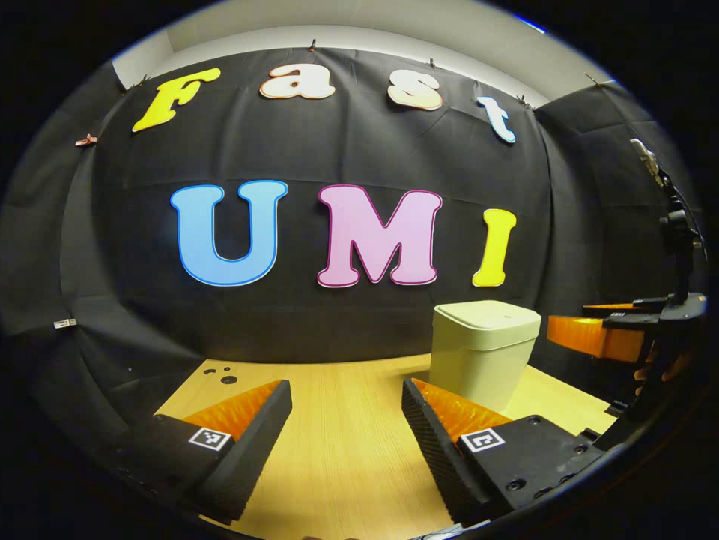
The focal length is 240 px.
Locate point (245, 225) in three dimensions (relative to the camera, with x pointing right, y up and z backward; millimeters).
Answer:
(-306, 139, -585)

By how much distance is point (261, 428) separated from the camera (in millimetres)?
84

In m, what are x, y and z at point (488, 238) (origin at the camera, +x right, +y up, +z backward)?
(0.411, 0.117, -0.678)

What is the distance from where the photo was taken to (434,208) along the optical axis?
655 mm

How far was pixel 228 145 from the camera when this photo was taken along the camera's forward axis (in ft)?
1.734

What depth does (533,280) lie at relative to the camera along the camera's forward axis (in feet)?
2.303

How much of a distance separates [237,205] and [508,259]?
85.0 centimetres

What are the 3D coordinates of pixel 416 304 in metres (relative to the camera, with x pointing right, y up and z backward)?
(0.179, -0.122, -0.722)

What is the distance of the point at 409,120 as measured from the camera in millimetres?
597

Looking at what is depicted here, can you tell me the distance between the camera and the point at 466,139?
62.0cm

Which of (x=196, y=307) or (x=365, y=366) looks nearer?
(x=196, y=307)

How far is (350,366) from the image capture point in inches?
28.90

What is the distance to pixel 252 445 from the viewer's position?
6.9cm

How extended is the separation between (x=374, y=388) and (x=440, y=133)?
0.897m

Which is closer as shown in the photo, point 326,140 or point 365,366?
point 326,140

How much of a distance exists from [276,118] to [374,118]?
288 mm

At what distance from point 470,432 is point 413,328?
2.275 ft

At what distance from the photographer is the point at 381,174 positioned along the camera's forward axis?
0.623 meters

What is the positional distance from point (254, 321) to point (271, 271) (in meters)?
0.183

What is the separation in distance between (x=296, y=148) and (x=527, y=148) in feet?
2.807
